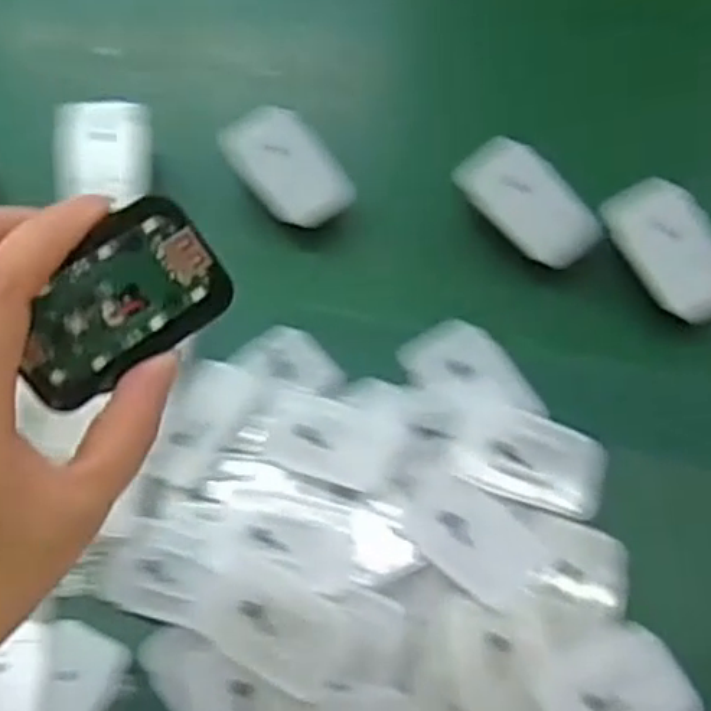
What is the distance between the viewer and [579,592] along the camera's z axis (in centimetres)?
42.4

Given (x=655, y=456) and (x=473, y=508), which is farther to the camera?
(x=655, y=456)

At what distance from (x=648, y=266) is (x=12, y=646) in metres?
0.367

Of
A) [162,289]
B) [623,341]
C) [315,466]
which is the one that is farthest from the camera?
[623,341]

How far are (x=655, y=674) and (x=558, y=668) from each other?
0.042 m

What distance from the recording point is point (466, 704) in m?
0.406

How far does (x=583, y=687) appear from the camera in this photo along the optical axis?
15.96 inches

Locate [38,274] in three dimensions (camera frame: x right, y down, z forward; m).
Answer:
(-0.086, -0.022, 0.250)

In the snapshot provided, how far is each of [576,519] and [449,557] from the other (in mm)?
64

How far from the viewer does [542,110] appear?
815mm

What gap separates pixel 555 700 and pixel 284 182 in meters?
0.304

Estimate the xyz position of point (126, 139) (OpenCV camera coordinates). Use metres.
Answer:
(-0.135, -0.128, 0.546)

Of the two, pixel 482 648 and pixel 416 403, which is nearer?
pixel 482 648

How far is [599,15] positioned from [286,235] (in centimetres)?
37.8

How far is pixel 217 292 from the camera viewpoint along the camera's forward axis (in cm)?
28.3

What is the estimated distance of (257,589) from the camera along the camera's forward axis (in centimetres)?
42.9

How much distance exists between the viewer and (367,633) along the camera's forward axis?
420 millimetres

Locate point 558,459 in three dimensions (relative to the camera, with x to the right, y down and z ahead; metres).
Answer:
(0.098, 0.050, 0.456)

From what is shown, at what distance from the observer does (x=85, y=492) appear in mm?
267

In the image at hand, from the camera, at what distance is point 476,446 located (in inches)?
18.11

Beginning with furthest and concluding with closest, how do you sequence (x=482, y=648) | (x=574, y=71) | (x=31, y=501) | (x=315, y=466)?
(x=574, y=71)
(x=315, y=466)
(x=482, y=648)
(x=31, y=501)

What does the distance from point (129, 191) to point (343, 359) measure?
16.6 cm

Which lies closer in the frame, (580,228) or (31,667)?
(31,667)
